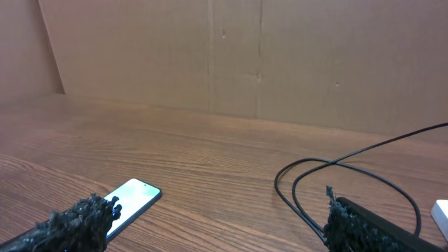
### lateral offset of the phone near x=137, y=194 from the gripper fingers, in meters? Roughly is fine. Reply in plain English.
For the fingers to line up with the phone near x=137, y=194, the hand should shift 0.14 meters left.

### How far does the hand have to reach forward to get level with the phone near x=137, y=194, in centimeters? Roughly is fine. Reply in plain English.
Looking down the gripper's axis, the fingertips are behind the phone near x=137, y=194 by 21 centimeters.

